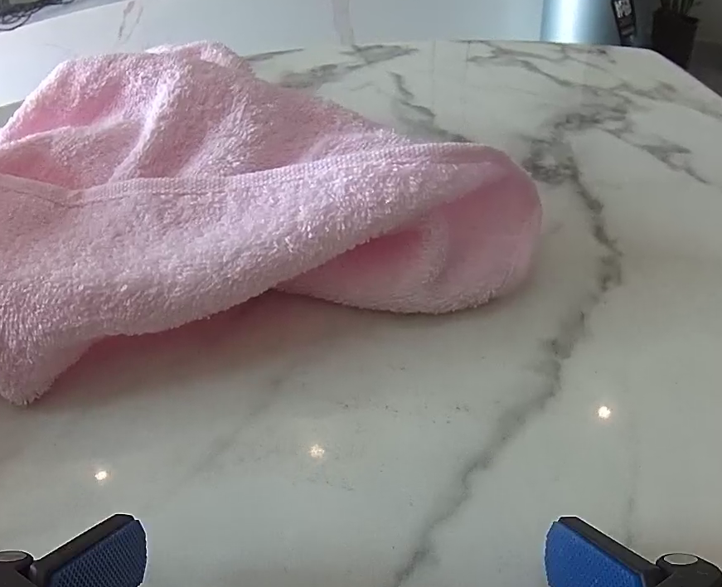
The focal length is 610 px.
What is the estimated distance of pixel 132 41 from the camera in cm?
133.9

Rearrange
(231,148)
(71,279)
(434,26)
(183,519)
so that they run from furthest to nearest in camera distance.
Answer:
(434,26)
(231,148)
(71,279)
(183,519)

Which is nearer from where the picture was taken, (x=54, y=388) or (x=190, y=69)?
(x=54, y=388)

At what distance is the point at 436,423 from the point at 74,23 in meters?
1.478

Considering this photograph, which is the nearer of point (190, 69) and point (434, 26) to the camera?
point (190, 69)

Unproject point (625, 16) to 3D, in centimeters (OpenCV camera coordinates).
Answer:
(57.7, -62.4, 118.5)

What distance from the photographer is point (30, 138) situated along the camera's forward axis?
22.4 centimetres

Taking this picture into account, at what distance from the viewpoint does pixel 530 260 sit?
0.231 m

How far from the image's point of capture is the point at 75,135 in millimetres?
226

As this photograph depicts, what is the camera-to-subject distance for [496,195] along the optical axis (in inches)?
8.57

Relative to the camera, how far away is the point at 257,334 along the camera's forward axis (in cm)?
22.2

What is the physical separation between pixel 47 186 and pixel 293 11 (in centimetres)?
130.9

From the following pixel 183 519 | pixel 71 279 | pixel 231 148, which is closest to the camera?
pixel 183 519

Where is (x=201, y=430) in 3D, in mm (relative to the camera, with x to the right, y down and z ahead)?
(-50, 43, 188)

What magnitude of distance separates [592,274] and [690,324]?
1.81 inches

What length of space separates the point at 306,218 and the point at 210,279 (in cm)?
3.6

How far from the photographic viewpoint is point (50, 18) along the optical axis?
126.5 centimetres

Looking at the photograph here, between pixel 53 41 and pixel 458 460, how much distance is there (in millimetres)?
1517

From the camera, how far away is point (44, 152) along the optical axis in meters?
0.223

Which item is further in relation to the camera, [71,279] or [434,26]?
[434,26]

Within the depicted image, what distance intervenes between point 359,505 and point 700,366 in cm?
13.6

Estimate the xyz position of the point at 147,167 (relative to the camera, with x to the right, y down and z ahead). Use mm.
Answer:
(-80, -49, 222)

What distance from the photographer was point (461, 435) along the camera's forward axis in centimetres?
18.5
